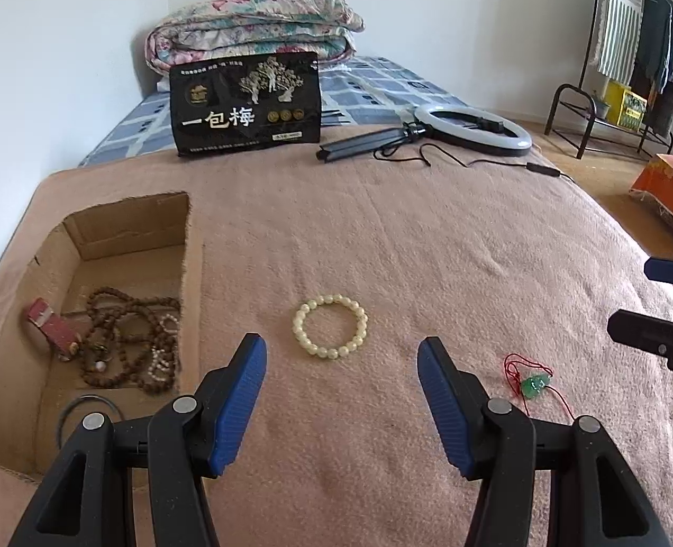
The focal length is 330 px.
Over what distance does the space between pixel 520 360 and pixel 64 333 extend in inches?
14.35

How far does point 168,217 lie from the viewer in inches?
11.35

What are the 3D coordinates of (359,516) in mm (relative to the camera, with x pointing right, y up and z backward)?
(13, -147, -156)

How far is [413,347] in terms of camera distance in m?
0.244

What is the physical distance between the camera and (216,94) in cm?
41.3

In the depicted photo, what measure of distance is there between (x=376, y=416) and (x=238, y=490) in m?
0.104

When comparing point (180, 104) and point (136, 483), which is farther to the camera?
point (180, 104)

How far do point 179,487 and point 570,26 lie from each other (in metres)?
2.557

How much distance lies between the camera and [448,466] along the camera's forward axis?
0.582 feet

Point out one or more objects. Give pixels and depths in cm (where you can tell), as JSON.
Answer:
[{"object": "ring light", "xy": [474, 129]}, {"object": "folded quilt", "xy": [253, 31], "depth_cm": 82.3}, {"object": "cardboard box", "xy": [73, 241], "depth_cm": 27.0}, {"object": "clothes rack", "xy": [639, 47]}, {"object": "pendant", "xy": [534, 385], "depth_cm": 21.1}, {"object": "cream bead bracelet", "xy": [331, 328]}]

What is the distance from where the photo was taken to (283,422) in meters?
0.200

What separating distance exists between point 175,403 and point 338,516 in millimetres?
144

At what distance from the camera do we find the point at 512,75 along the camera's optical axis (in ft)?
4.929

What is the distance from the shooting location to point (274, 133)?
0.463 meters

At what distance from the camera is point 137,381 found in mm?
204

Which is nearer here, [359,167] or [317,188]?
[317,188]

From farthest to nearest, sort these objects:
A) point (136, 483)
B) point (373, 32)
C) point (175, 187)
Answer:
point (373, 32) > point (175, 187) > point (136, 483)

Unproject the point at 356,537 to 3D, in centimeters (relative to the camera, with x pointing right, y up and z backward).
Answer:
(1.2, -15.7, -14.6)
